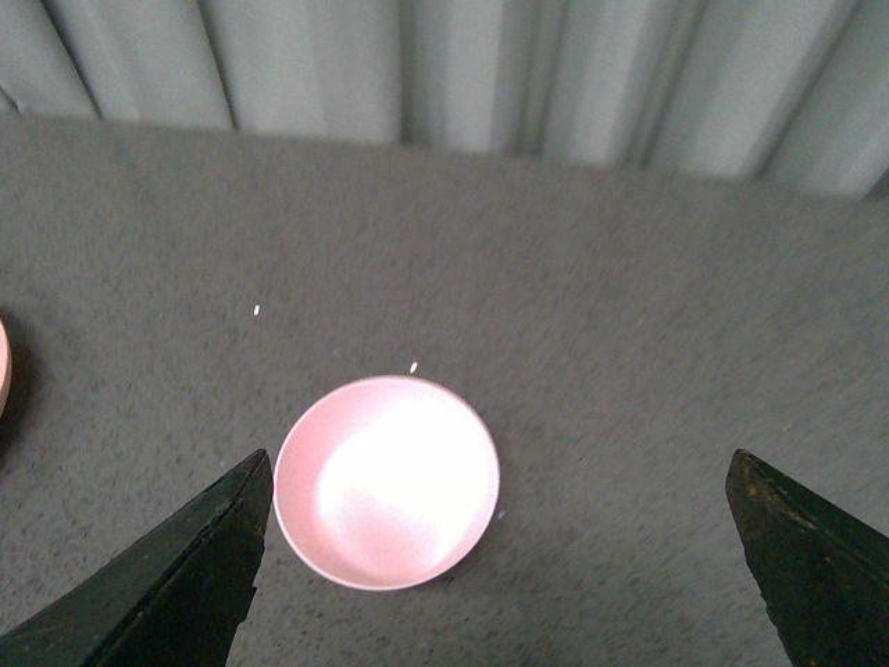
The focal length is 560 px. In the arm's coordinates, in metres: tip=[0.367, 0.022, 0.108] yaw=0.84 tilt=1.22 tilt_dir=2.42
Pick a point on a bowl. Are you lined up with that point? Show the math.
Bowl: pixel (335, 549)
Going straight down, the gripper lands: below the image
Gap right in the image ~ -0.072 m
Gap up in the image ~ 0.059 m
Image right, in the arm's axes = (cos(yaw), sin(yaw)) = (cos(0.84), sin(0.84)) = (0.667, 0.745)
Image up, in the arm's axes = (-sin(yaw), cos(yaw)) = (-0.745, 0.667)
Move = gap right * image right + gap up * image up = -0.072 * (0.667, 0.745) + 0.059 * (-0.745, 0.667) = (-0.092, -0.014) m
Target = tip + move = (0.367, 0.022) + (-0.092, -0.014) = (0.275, 0.008) m
Distance to move = sqrt((-0.092)**2 + (-0.014)**2) = 0.093 m
Lined up (within 0.02 m)? 0.093 >= 0.02, so no
